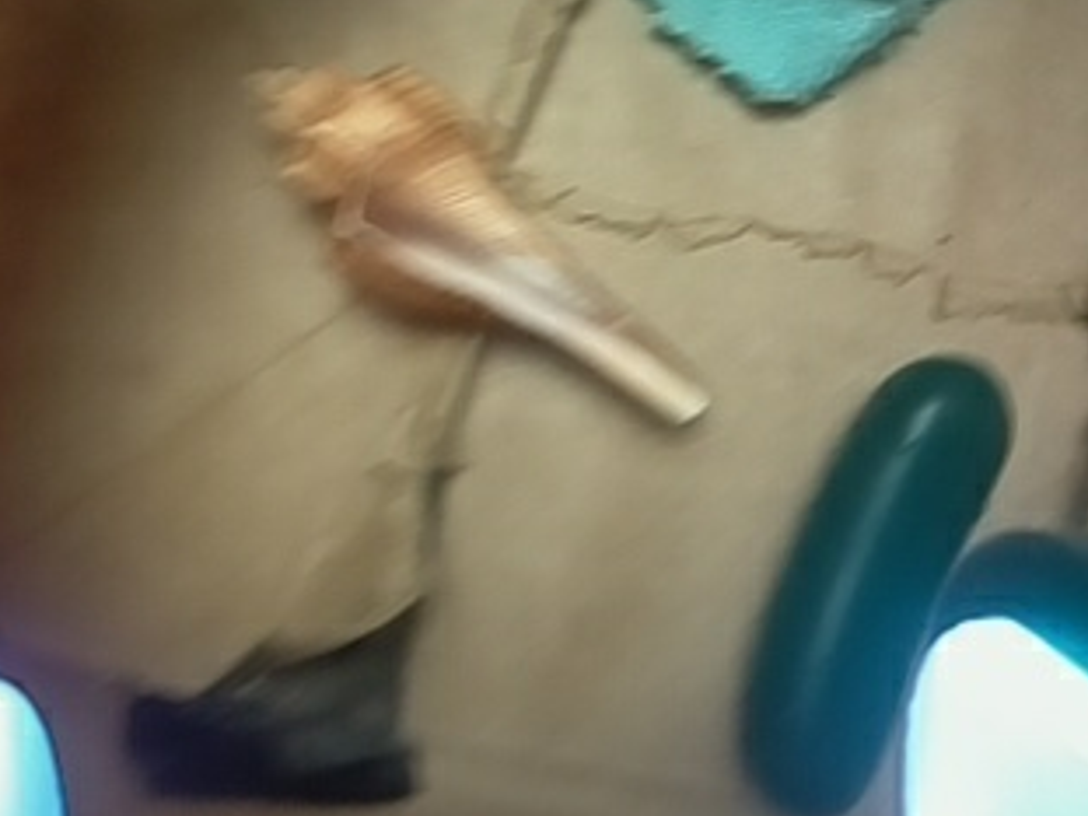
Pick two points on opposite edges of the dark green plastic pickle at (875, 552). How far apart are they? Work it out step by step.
True size: about 7.5 cm
Edge pixels: (770, 806), (956, 360)
Size in the image = sqrt((956 - 770)^2 + (806 - 360)^2) = 483 px
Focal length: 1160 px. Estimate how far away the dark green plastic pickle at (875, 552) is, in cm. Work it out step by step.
Depth = focal length * true size / size in the image = 1160 * 7.5 / 483 = 18.0 cm
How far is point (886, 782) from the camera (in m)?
0.179
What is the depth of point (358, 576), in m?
0.184
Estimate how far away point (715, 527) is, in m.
0.192
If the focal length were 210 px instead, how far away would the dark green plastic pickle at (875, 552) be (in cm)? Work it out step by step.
Depth = focal length * true size / size in the image = 210 * 7.5 / 483 = 3.3 cm
